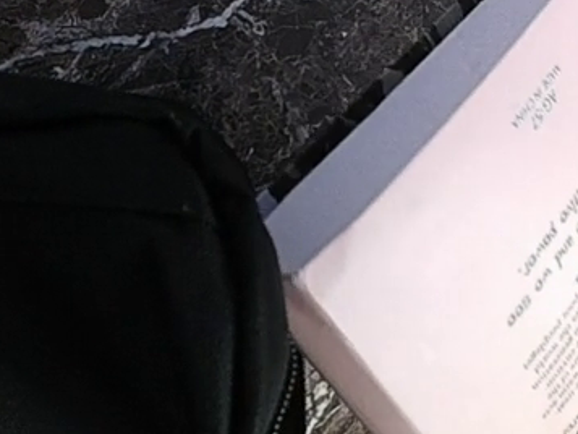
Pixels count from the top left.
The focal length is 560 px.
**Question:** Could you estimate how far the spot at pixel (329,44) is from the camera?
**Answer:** about 34.8 cm

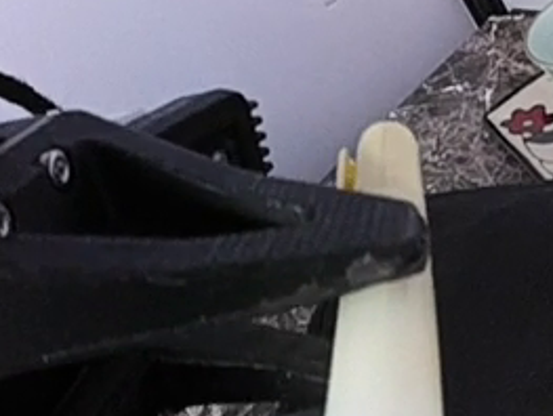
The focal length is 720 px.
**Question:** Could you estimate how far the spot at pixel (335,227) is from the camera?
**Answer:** about 10.2 cm

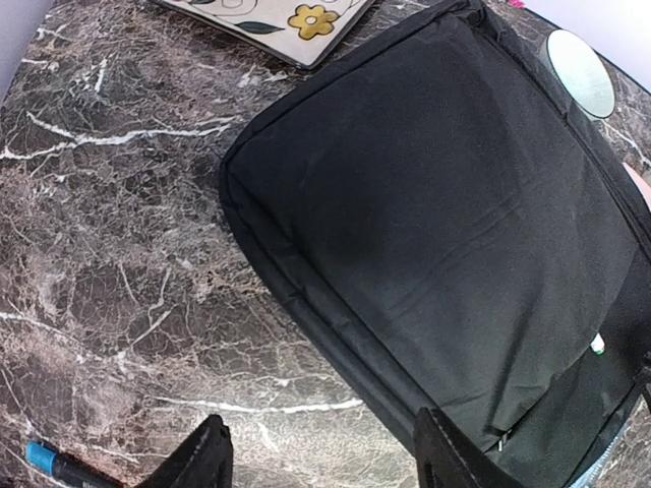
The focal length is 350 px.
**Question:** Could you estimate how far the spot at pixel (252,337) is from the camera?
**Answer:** about 26.5 cm

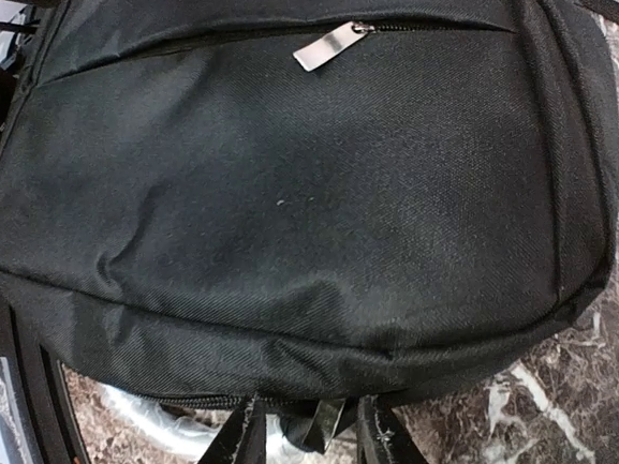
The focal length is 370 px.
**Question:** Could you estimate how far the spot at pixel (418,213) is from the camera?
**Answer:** about 9.4 cm

